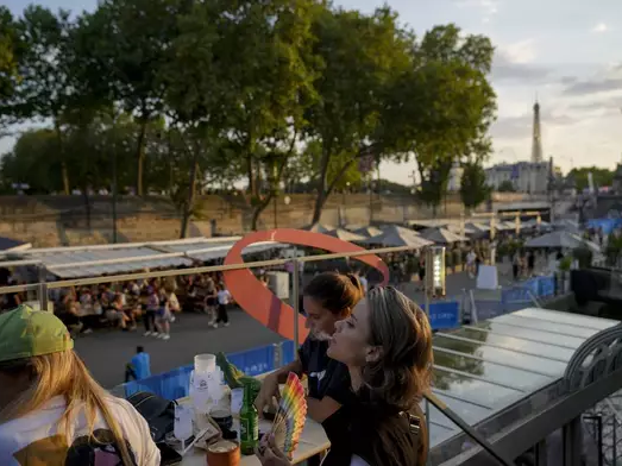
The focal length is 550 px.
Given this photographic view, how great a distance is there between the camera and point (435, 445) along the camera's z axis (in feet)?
17.3

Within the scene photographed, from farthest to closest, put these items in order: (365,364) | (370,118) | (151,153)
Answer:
(151,153) → (370,118) → (365,364)

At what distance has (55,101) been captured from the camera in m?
31.8

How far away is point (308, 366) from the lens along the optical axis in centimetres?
353

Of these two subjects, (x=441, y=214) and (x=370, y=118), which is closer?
(x=370, y=118)

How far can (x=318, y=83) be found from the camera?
95.6 ft

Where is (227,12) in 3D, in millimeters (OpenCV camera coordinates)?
(-3492, -9259, 22980)

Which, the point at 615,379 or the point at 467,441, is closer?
the point at 467,441

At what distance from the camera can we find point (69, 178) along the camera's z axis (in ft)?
151

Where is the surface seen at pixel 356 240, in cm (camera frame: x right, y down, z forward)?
(219, 37, 2645)

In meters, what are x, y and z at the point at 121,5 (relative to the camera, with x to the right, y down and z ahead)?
(-8.42, -10.14, 24.42)

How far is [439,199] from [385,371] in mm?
49261

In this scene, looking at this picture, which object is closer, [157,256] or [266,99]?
[157,256]

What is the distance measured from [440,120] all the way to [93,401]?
3019cm

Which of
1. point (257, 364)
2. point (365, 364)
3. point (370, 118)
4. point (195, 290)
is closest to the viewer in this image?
point (365, 364)

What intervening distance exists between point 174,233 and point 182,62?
42.7ft

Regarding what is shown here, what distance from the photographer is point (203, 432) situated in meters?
2.83

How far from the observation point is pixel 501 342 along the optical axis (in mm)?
8758

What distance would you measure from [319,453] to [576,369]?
17.1 ft

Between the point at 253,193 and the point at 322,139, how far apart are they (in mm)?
5078

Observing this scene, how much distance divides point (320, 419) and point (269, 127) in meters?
23.7

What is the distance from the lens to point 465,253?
33.1m

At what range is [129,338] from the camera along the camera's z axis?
1599cm
